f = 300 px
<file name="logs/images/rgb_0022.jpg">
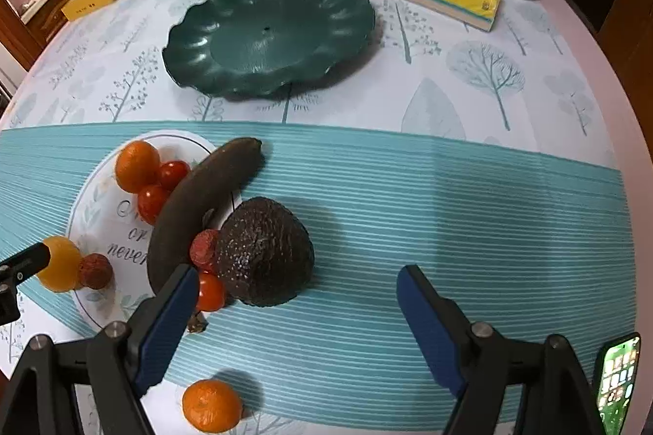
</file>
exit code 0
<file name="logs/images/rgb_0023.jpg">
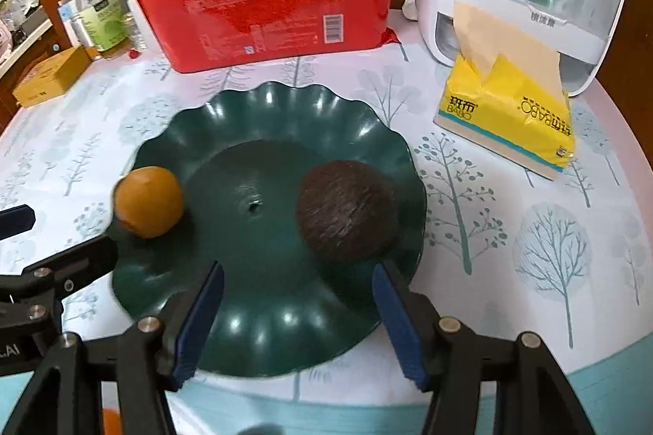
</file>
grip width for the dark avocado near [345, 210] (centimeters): 5.7
